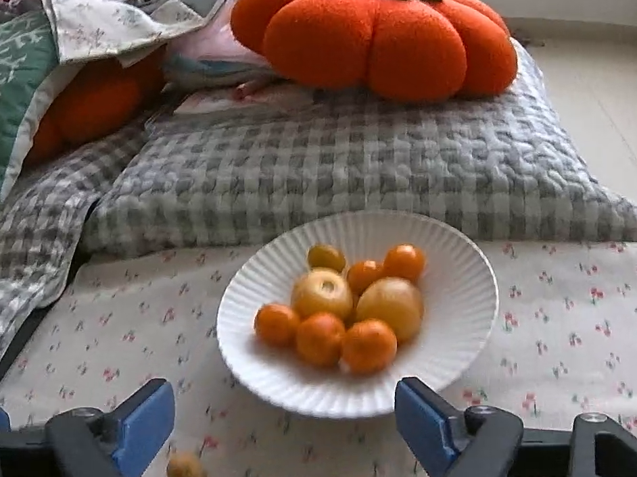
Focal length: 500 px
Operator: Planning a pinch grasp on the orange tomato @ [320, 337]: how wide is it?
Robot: 3.4 cm.
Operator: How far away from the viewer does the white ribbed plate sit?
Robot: 37.3 cm.
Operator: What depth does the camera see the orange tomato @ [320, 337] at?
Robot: 35.2 cm.
